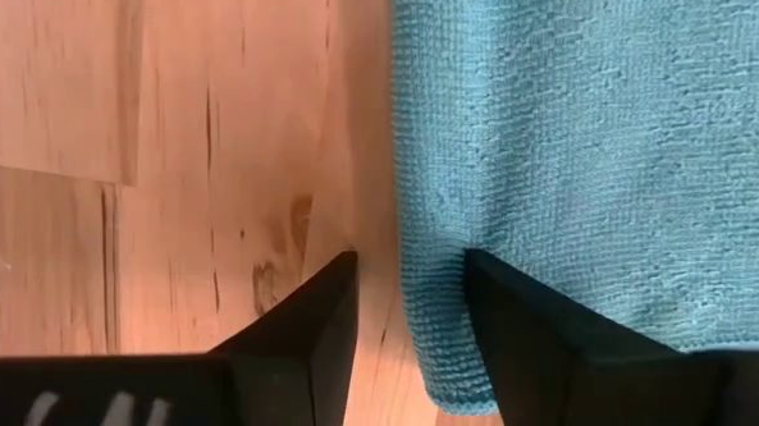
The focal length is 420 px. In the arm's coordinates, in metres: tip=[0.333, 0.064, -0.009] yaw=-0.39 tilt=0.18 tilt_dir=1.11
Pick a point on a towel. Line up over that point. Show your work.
Towel: at (585, 81)
Spot straight below the gripper: (418, 268)
Error right in the picture ≈ 0.040 m
Error up in the picture ≈ 0.048 m
Picture right, in the arm's axes = (cos(yaw), sin(yaw)) = (cos(-0.39), sin(-0.39)) = (0.925, -0.380)
Picture up, in the arm's axes = (-sin(yaw), cos(yaw)) = (0.380, 0.925)
Move = error right · picture right + error up · picture up = 0.040 · (0.925, -0.380) + 0.048 · (0.380, 0.925) = (0.055, 0.029) m
New position = tip + move = (0.333, 0.064) + (0.055, 0.029) = (0.388, 0.093) m
Length of the move = √(0.055² + 0.029²) = 0.062 m
Lined up before moving (within 0.02 m)? 0.062 ≥ 0.02, so no
